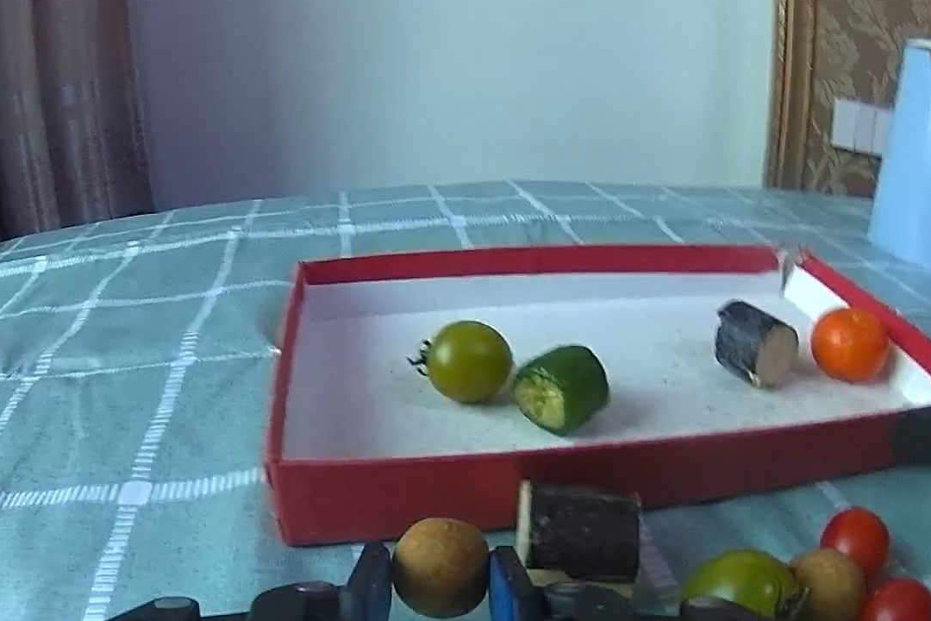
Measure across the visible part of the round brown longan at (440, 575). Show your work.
Physical size ≈ 2.3 cm
Edge pixels: (440, 518), (440, 618)
Apparent size = 618 - 518 = 100 px
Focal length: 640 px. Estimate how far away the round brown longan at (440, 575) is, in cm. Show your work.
Depth = focal length × physical size / apparent size = 640 × 2.3 / 100 = 14.7 cm
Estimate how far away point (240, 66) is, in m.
1.09
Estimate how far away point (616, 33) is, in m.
1.00
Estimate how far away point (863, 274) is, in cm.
45.5
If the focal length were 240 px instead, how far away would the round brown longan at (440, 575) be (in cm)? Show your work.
Depth = focal length × physical size / apparent size = 240 × 2.3 / 100 = 5.5 cm
